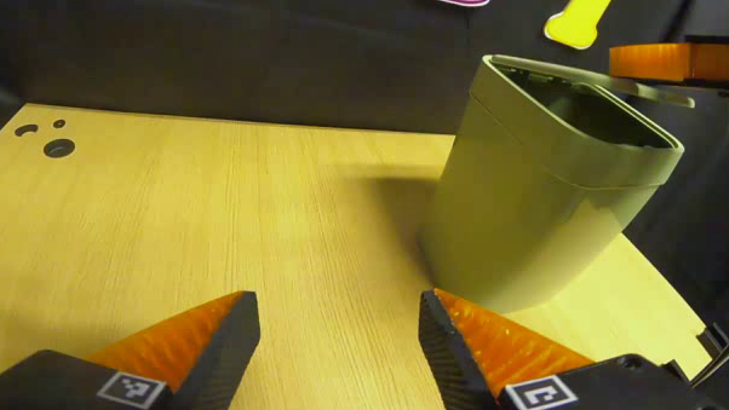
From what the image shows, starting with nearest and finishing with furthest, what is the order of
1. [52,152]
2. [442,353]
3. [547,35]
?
[442,353] < [52,152] < [547,35]

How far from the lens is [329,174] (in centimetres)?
58.0

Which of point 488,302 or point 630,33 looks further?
point 630,33

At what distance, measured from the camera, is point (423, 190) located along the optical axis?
0.607 m

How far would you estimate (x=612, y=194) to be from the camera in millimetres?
290

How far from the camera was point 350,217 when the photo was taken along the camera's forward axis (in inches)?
20.59

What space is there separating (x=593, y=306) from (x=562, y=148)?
350 millimetres

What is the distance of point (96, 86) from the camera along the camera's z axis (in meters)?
0.461

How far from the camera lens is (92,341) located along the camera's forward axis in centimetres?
28.3

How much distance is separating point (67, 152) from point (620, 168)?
0.672m

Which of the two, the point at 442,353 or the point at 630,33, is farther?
the point at 630,33

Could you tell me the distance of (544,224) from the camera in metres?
0.312

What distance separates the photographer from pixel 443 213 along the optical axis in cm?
46.0

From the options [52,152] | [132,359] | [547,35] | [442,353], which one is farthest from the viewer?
[547,35]

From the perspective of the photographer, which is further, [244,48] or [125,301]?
[244,48]

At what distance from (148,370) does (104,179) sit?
463 millimetres

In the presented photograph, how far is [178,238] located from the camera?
1.366ft

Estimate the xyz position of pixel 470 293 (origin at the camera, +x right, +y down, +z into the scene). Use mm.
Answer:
(115, 114, 410)

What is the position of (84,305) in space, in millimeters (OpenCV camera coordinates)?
(-272, 134, 307)

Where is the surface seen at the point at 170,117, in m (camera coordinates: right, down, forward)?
(-0.322, -0.151, 0.568)

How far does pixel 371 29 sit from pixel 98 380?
0.530 meters

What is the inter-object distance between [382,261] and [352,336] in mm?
124

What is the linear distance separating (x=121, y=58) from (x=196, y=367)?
52.0 cm
